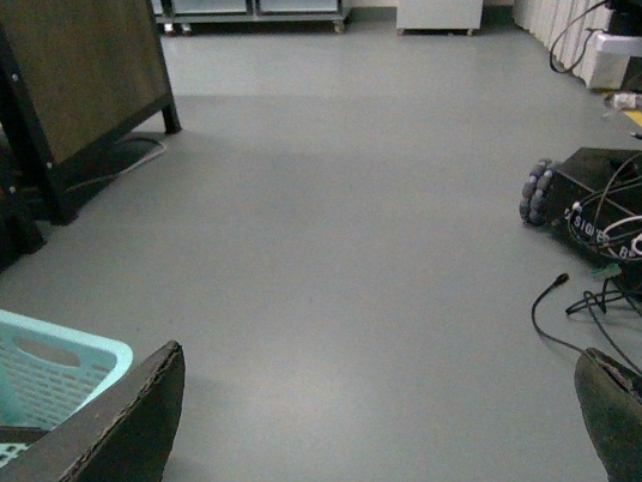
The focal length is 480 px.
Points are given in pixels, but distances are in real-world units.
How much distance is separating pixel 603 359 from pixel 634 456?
18mm

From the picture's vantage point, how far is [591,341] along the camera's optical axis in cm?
78.1

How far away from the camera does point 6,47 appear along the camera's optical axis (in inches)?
41.56

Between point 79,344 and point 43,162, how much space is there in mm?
786

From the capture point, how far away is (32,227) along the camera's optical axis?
1.13m

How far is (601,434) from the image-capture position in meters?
0.09

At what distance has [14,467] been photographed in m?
0.07

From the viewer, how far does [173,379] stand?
9.3 centimetres

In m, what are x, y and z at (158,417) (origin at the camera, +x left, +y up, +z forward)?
(0.029, -0.032, 0.086)

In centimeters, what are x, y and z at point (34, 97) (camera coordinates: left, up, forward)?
(66.6, 33.2, 113.6)

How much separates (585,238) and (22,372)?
3.138ft

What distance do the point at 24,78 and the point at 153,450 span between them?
50.08 inches

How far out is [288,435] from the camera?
26.42 inches

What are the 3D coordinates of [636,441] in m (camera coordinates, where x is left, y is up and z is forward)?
(-0.054, -0.034, 0.078)

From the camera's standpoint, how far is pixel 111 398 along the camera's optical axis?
7.9 centimetres

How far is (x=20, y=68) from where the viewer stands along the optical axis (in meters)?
1.10
